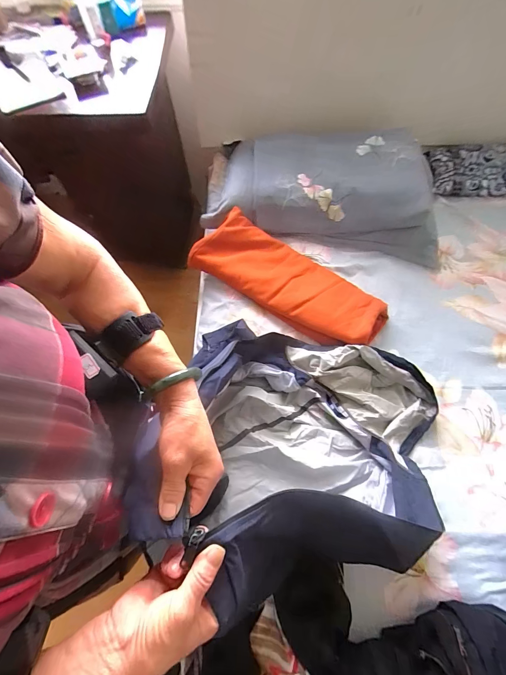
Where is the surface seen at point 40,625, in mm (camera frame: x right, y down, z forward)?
(-158, 214, 224)

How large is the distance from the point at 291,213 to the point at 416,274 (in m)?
0.398

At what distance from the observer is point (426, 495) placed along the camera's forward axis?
0.579m

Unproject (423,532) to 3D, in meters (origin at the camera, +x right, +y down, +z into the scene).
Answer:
(0.264, 0.302, 0.467)

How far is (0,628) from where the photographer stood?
15.2 cm

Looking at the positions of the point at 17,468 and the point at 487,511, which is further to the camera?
the point at 487,511

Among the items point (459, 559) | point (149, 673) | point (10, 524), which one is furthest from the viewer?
point (459, 559)

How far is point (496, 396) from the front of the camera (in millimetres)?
736

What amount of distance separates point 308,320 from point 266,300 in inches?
4.77

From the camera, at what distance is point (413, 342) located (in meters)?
0.791

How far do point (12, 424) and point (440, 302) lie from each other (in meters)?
0.932

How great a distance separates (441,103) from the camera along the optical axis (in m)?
1.131

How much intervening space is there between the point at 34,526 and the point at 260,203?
0.887 meters

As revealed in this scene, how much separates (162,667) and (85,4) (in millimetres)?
1380

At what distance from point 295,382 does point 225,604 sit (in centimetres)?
46.4

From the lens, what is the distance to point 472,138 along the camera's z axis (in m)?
1.299

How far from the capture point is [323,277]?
83.1 centimetres

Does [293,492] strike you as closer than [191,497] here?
No

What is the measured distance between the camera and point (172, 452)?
0.941ft

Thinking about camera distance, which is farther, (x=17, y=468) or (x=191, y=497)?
(x=191, y=497)

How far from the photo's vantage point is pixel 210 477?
11.70 inches

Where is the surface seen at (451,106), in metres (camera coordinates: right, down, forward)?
(0.752, -0.872, 1.143)

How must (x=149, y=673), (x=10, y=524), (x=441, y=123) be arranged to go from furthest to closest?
(x=441, y=123) > (x=149, y=673) > (x=10, y=524)
